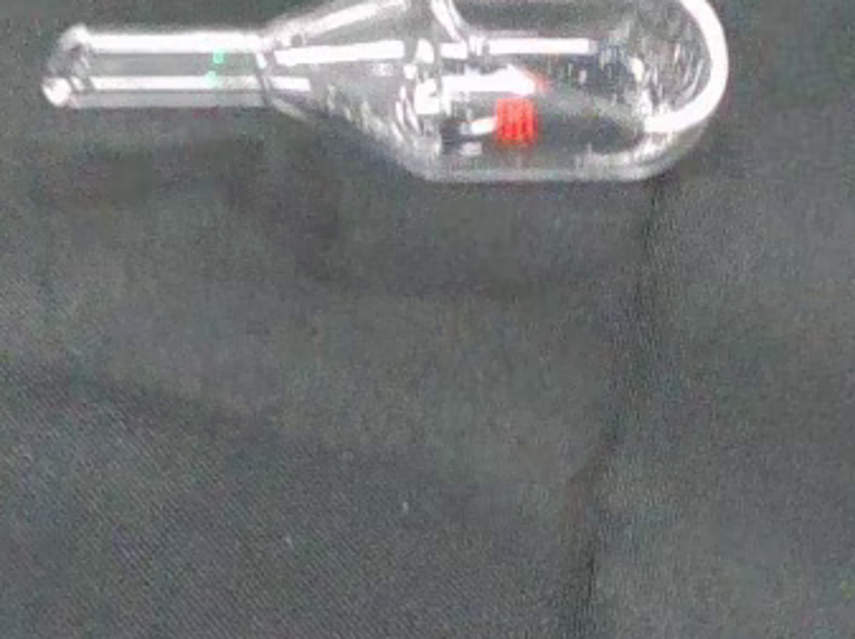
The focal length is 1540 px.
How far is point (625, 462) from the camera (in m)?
0.227
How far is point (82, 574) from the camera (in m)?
0.217
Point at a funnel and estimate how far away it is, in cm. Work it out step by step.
Pixel: (501, 57)
Edge pixels: (52, 60), (726, 60)
Size in pixels = 726 - 52 = 674 px
Physical size ≈ 10.7 cm
Depth = focal length · physical size / size in pixels = 1540 · 10.7 / 674 = 24.4 cm
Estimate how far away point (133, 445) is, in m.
0.227
